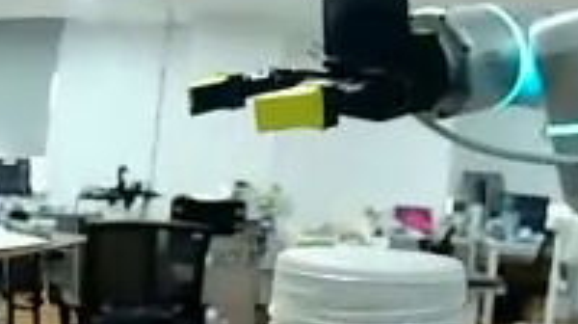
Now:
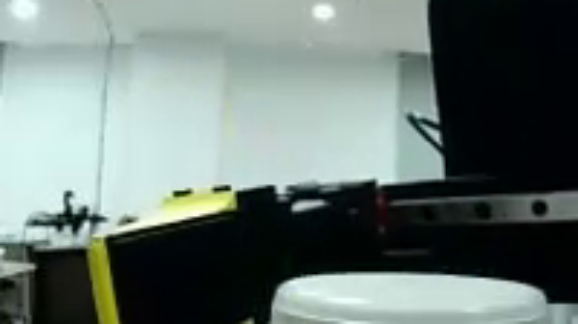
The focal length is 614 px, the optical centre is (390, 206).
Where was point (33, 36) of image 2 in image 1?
[92, 13]
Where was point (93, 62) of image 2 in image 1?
[153, 40]
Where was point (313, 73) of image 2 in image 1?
hidden
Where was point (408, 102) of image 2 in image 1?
hidden
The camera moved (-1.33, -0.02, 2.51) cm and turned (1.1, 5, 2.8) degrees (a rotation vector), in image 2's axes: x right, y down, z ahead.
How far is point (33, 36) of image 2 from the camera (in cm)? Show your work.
Match in image 1: (92, 13)
Lens distortion: too large to triangulate
Estimated depth ≈ 413.5 cm
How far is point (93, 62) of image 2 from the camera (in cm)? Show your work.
Match in image 1: (153, 40)
Lens distortion: too large to triangulate
Estimated depth ≈ 433.2 cm
